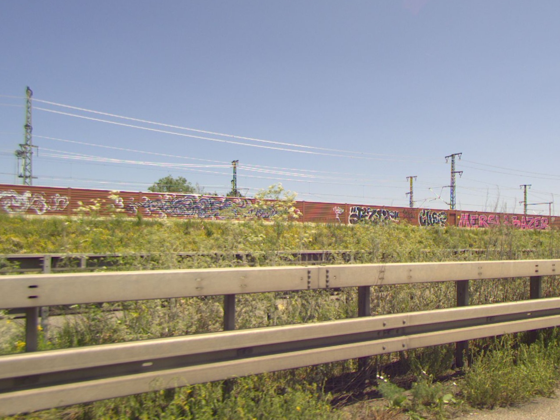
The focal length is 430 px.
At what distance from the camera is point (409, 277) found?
398 centimetres

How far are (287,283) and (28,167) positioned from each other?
43802mm

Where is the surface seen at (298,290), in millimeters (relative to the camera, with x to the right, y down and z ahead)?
(169, 686, 3810)

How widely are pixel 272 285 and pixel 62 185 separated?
34305 millimetres

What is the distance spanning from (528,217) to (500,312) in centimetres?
6248

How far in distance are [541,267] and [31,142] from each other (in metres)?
45.0

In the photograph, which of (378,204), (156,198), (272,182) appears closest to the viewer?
(272,182)

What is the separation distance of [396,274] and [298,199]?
38.2 meters

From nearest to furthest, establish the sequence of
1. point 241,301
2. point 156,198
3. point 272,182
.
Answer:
point 241,301, point 272,182, point 156,198

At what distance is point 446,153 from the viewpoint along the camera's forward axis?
65460 millimetres

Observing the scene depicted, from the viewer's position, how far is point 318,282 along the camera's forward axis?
360 centimetres

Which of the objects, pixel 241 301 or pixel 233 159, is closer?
pixel 241 301

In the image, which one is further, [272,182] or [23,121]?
[23,121]

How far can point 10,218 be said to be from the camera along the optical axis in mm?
30248

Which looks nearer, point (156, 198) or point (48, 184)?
point (48, 184)

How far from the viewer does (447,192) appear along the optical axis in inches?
2529

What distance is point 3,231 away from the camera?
28106mm

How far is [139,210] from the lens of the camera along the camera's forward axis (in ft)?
111

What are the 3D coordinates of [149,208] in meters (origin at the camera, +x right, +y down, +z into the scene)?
(-10.51, -0.09, 36.20)

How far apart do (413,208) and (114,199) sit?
3141cm

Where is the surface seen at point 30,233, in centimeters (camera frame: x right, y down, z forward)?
(-1563, 148, 2865)

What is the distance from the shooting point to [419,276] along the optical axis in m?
4.11

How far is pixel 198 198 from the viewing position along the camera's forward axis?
3797 cm
